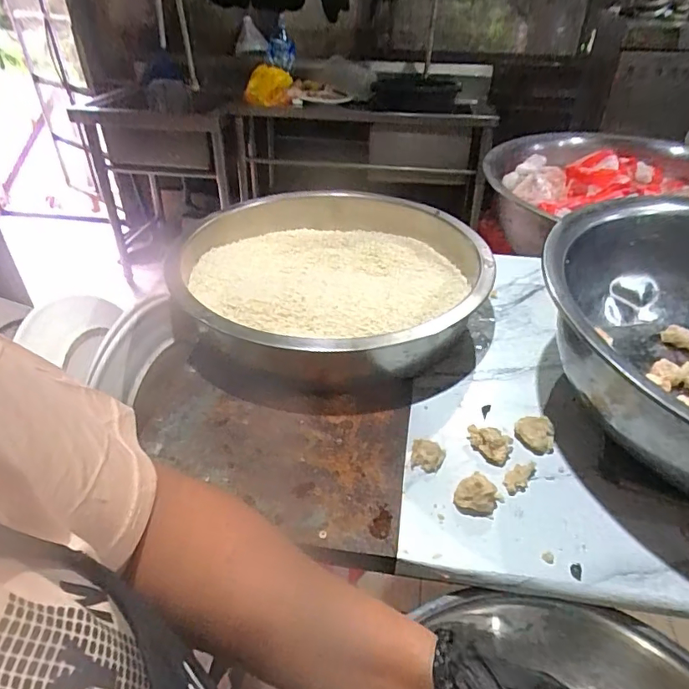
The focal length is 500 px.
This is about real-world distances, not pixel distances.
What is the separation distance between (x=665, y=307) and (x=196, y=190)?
7.478 feet

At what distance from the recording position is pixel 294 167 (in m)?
2.060

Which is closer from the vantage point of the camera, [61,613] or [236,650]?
[61,613]

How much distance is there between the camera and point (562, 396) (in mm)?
513

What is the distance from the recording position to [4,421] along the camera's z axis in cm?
21.0

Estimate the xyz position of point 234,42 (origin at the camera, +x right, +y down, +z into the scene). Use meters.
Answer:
(-0.500, -1.375, 2.283)

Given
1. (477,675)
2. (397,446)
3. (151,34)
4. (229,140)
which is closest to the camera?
(477,675)

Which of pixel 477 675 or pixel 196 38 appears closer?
pixel 477 675

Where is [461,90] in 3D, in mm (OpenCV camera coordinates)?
(522, -1127, 2228)

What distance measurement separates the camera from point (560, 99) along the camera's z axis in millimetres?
2360

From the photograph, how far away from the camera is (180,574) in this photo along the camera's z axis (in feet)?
0.910

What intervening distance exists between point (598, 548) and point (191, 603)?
0.985 ft

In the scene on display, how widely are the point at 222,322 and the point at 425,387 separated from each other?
0.217 meters

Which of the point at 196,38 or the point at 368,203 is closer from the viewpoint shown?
the point at 368,203

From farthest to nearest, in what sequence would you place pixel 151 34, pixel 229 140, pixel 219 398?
1. pixel 151 34
2. pixel 229 140
3. pixel 219 398

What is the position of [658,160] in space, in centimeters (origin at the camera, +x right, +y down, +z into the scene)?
(72.4, -42.5, 115.7)

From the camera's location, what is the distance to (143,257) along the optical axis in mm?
2370

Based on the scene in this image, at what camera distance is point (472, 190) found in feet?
6.921

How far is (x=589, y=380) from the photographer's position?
49.1 centimetres

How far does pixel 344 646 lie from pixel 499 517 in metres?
0.192

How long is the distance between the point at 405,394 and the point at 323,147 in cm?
218.1

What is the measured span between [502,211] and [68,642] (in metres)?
0.966

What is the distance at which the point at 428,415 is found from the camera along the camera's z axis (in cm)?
49.4
